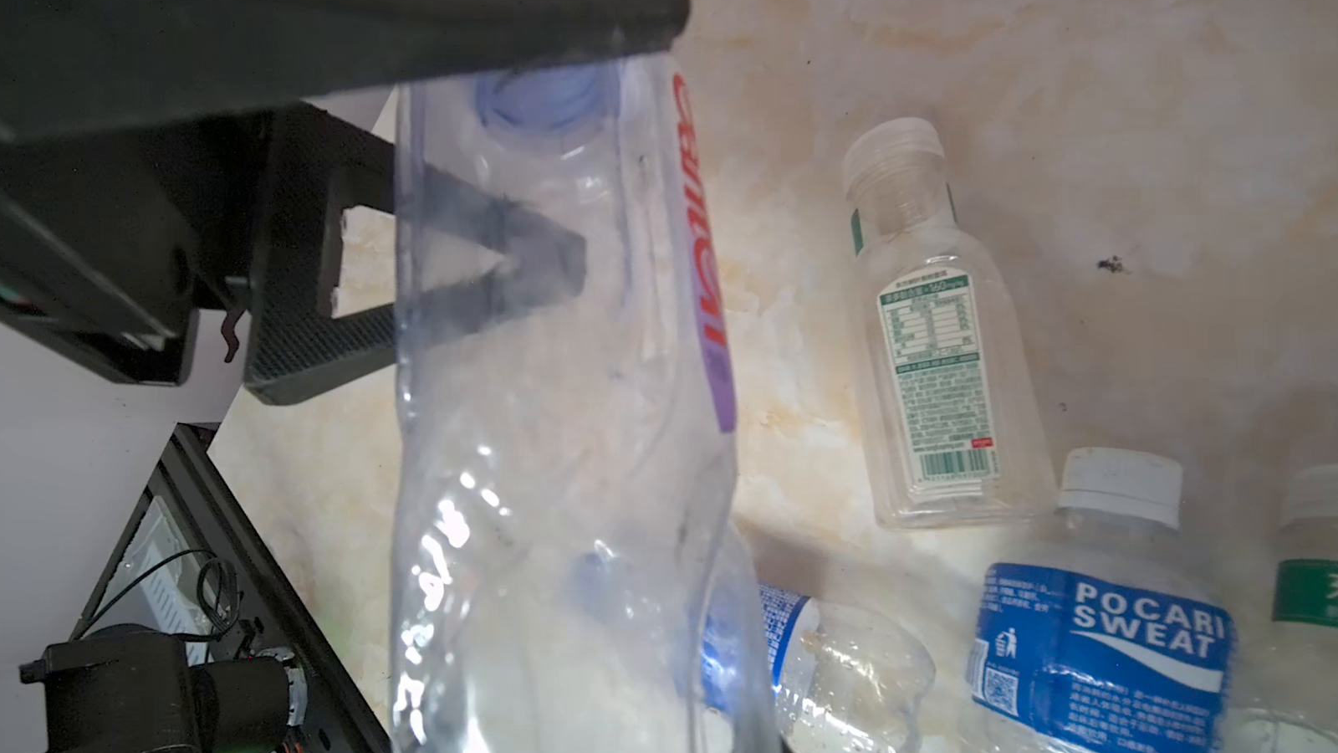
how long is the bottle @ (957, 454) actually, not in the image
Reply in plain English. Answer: Maybe 0.162 m.
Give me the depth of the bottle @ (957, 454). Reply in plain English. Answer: Its depth is about 0.197 m.
